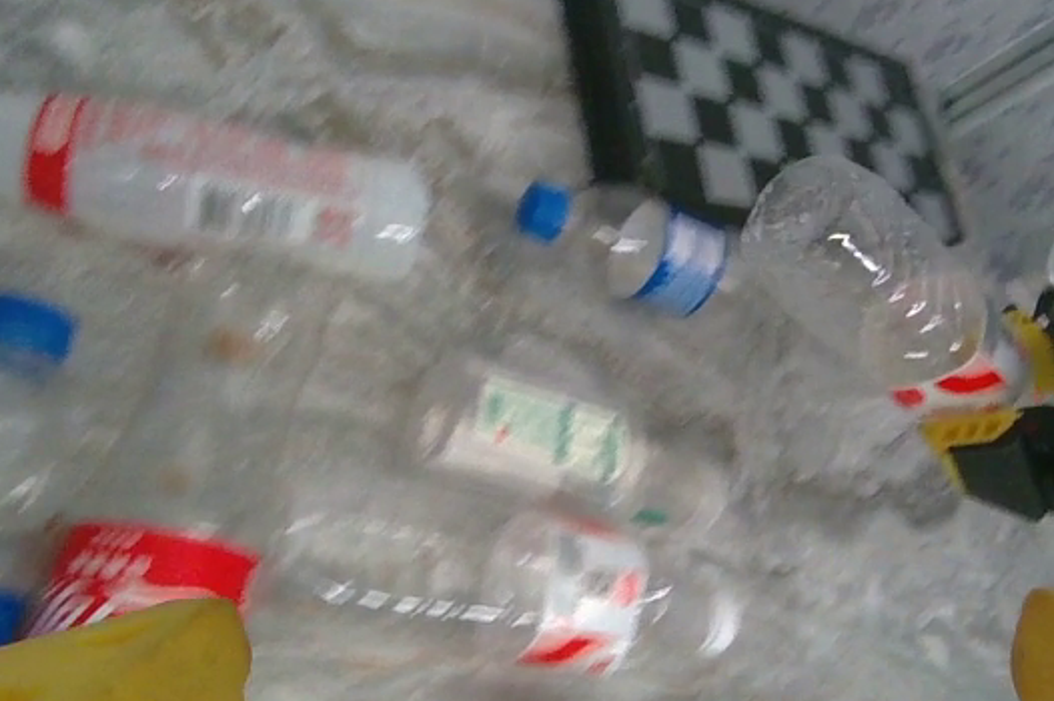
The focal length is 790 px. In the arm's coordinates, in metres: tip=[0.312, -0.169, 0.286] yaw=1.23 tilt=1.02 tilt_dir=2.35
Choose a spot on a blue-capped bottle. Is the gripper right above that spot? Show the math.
Blue-capped bottle: pixel (656, 257)
Going straight down, the gripper lands at: (212, 680)
Offset right in the picture: about 0.172 m
Offset up in the picture: about 0.217 m
Picture right, in the arm's axes = (cos(yaw), sin(yaw)) = (cos(1.23), sin(1.23)) = (0.334, 0.942)
Picture up, in the arm's axes = (-sin(yaw), cos(yaw)) = (-0.942, 0.334)
Move = offset right * picture right + offset up * picture up = 0.172 * (0.334, 0.942) + 0.217 * (-0.942, 0.334) = (-0.147, 0.235) m
New position = tip + move = (0.312, -0.169) + (-0.147, 0.235) = (0.165, 0.066) m
Distance to move = sqrt((-0.147)^2 + 0.235^2) = 0.277 m
Lined up (within 0.02 m)? 0.277 >= 0.02, so no
